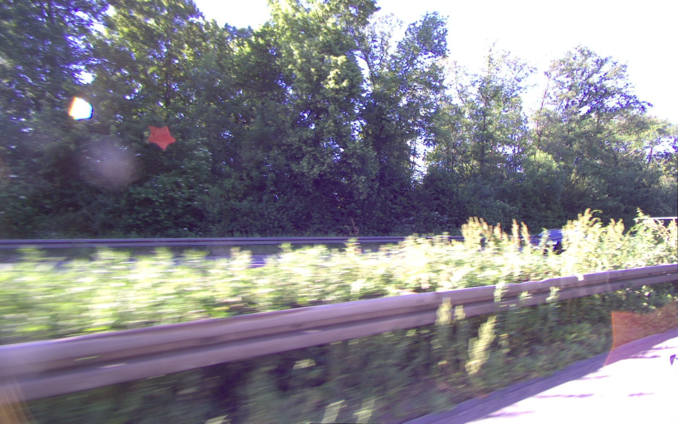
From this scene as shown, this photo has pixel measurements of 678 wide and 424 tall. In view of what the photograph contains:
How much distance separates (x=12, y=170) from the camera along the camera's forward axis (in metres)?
14.8

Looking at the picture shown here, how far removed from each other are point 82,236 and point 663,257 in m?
17.6

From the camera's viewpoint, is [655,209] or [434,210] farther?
[655,209]

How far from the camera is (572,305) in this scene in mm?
5047

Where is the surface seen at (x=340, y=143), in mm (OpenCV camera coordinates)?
(-60, -4131, 21044)

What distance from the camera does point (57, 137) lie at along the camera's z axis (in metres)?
16.3

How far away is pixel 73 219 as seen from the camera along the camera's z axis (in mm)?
15876

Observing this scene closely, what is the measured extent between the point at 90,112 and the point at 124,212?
4.68 metres

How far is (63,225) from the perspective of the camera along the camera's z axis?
15.6 meters

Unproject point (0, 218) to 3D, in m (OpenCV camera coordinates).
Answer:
(-13.99, 0.18, 14.28)

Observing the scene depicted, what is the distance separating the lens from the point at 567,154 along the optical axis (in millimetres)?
39882

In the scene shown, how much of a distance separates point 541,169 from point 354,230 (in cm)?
2037

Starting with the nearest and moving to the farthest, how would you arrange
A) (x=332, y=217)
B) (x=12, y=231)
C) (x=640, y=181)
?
(x=12, y=231)
(x=332, y=217)
(x=640, y=181)

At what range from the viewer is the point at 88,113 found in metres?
16.3

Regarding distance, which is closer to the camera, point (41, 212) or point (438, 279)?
point (438, 279)

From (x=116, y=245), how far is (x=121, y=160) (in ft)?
14.8

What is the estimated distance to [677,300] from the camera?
244 inches

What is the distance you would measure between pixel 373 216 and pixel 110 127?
15.2 metres

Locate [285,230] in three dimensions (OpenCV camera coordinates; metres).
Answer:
(-3.25, 0.86, 20.04)

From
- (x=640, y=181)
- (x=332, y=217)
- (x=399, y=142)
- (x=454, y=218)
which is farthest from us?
(x=640, y=181)

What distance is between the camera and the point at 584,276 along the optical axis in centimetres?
489

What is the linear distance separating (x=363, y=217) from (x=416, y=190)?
6.42 m

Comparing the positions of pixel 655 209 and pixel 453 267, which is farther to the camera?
pixel 655 209
